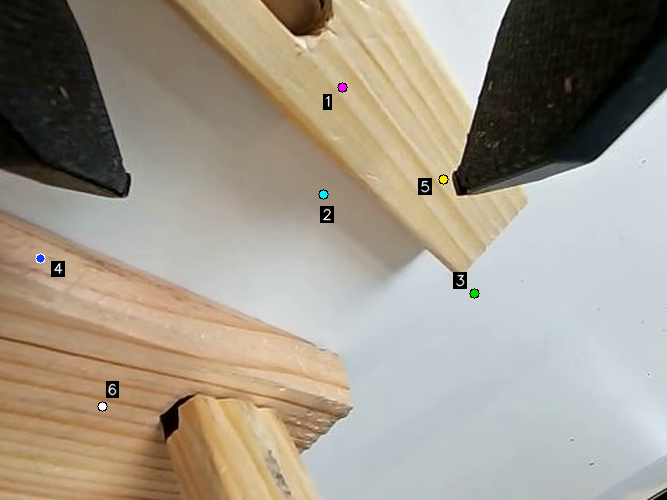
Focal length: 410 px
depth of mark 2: 141 millimeters.
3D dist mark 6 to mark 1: 123 millimeters.
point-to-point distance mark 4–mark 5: 117 millimeters.
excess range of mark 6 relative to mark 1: 36 millimeters.
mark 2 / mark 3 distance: 101 millimeters.
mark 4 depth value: 109 millimeters.
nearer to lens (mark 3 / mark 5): Mark 5.
